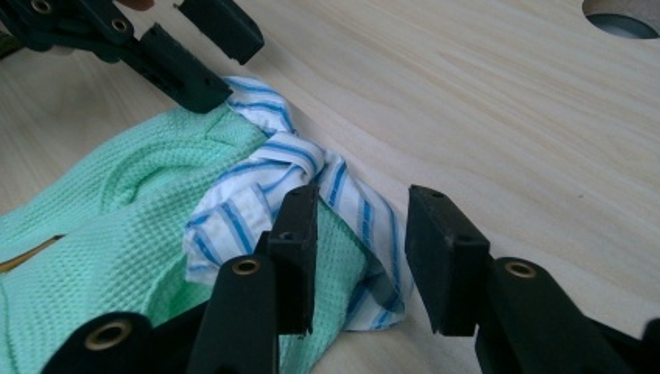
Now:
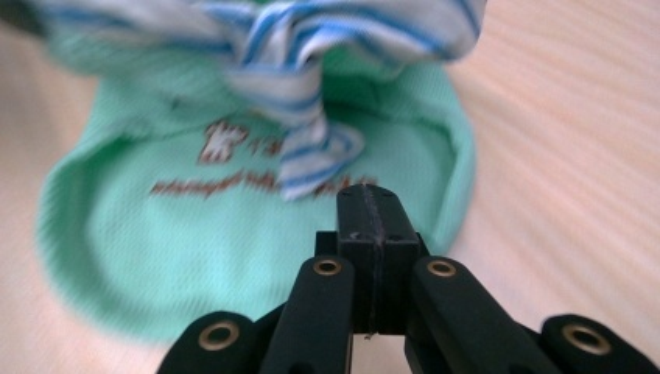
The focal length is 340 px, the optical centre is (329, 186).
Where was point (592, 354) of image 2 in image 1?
on the gripper
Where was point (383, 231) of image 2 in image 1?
on the gripper
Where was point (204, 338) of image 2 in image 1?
on the gripper
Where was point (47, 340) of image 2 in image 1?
out of view
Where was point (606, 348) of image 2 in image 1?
on the gripper
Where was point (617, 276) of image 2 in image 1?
out of view
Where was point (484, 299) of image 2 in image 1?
on the gripper
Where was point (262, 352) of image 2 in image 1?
on the gripper
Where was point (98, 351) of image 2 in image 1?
out of view
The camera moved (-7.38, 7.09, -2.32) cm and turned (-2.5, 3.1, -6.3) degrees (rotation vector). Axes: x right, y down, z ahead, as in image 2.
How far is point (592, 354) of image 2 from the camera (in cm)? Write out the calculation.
In image 1: it moves with the camera, so can't triangulate
Depth ≈ 5.0 cm
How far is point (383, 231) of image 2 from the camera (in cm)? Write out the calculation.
In image 1: it moves with the camera, so can't triangulate
Depth ≈ 7.6 cm
